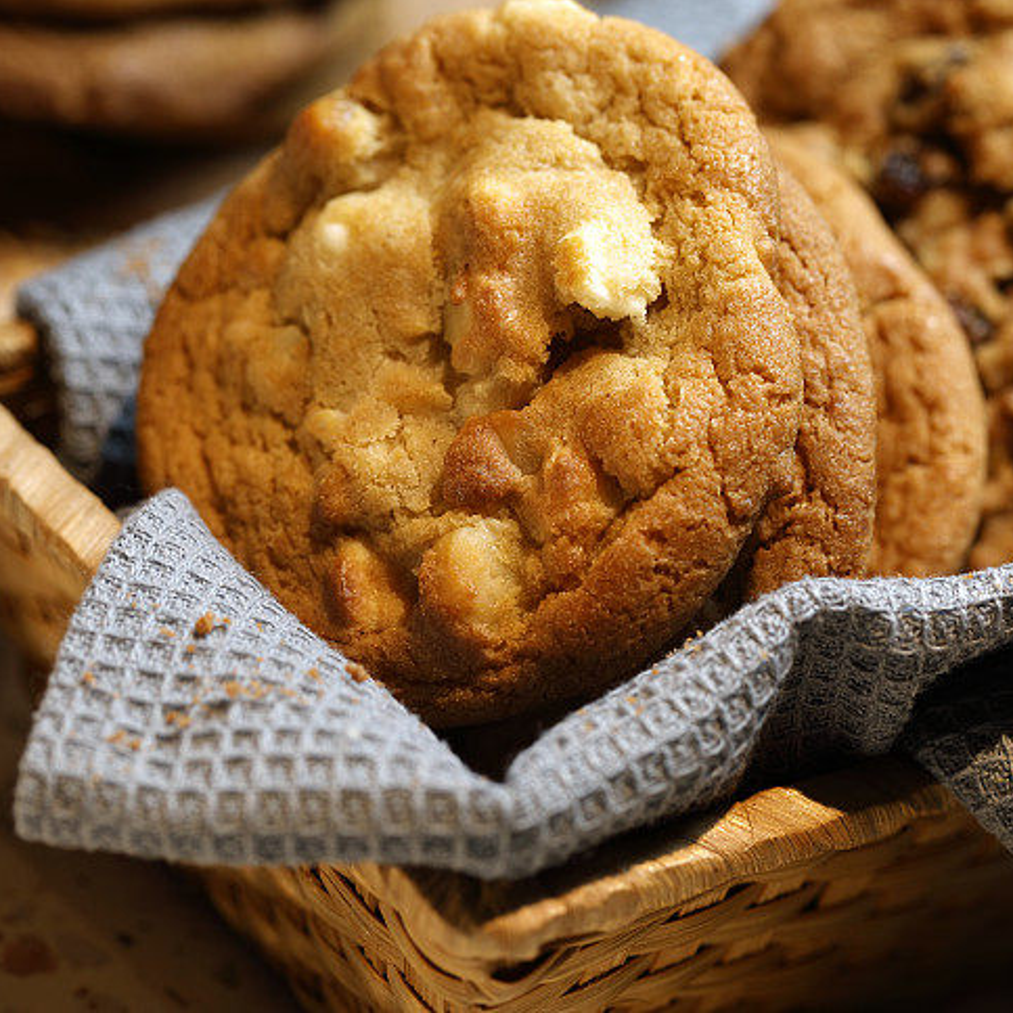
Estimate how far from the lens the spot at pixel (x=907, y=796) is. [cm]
25.8
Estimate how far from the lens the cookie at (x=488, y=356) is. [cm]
26.1
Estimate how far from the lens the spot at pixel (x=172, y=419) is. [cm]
28.9
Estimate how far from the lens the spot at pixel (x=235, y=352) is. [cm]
28.3
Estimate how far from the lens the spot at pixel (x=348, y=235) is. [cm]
27.4
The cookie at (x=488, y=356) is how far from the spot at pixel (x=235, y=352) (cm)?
4.0
